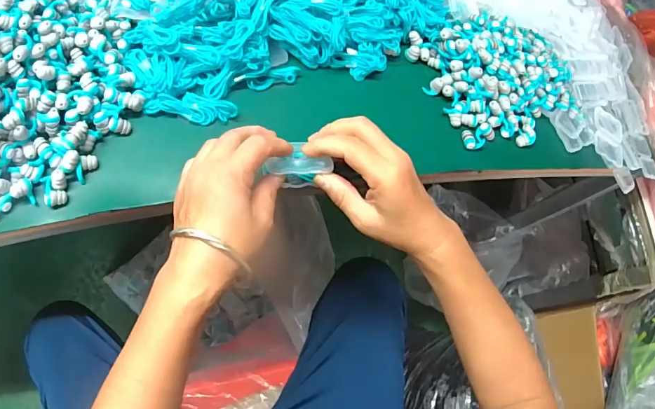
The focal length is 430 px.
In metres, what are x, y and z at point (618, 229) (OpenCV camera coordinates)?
(0.615, 0.016, 0.755)

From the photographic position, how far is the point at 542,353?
36.43 inches

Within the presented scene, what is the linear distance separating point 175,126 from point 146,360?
0.663ft

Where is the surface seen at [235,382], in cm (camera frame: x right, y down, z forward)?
(-11.6, 23.0, 51.6)

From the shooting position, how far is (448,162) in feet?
1.377

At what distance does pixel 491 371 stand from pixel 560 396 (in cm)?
73.9

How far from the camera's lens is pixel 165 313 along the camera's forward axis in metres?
0.265

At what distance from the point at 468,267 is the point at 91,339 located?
442 millimetres

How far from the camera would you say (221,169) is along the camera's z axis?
28.8cm

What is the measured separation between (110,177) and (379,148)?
0.218m

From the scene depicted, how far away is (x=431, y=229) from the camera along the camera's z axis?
1.140 feet

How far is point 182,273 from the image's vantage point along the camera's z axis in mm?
273

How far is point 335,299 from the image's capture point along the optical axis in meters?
0.597

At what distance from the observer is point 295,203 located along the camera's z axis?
619mm

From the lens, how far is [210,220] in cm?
28.0

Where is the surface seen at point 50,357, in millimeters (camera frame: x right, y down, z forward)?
(-343, 182, 430)
